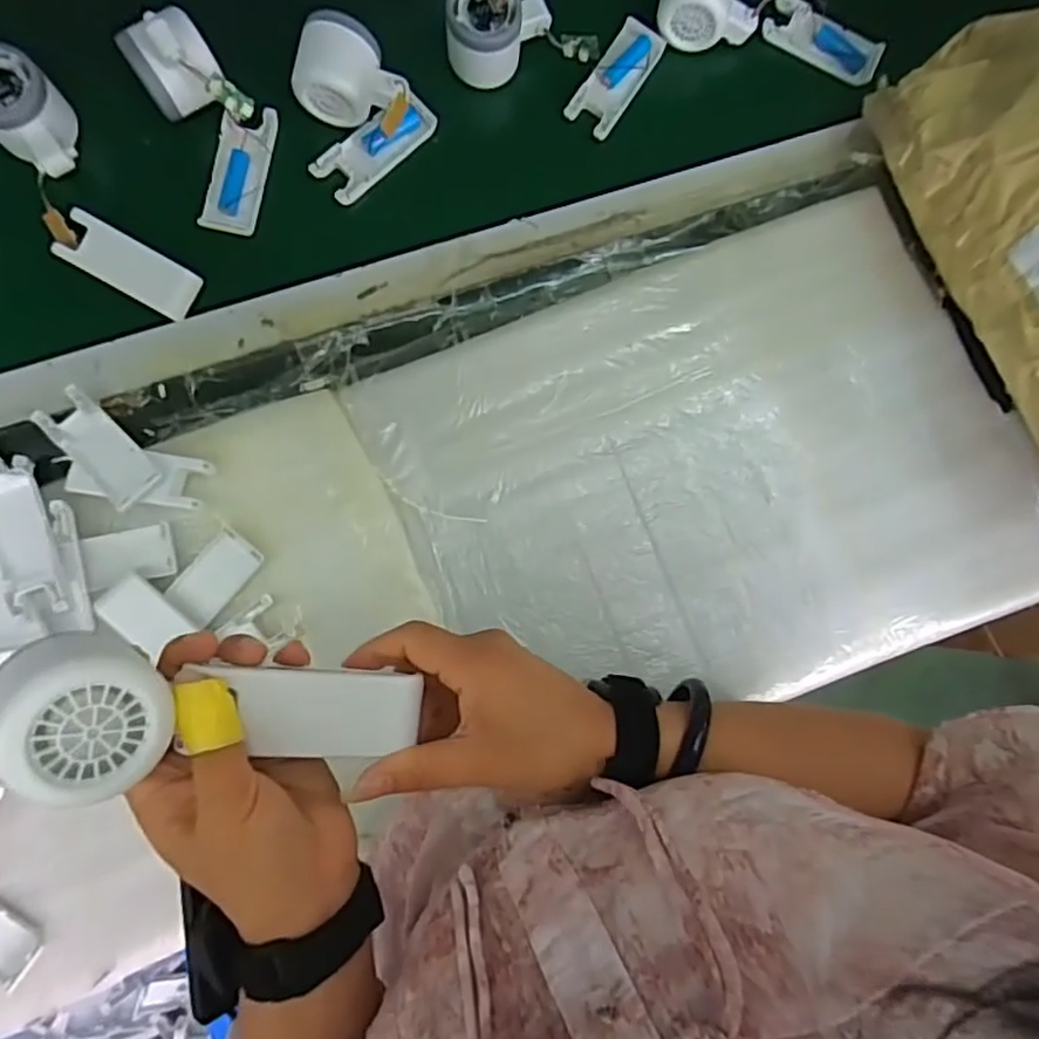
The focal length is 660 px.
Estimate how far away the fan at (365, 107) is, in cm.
51.6
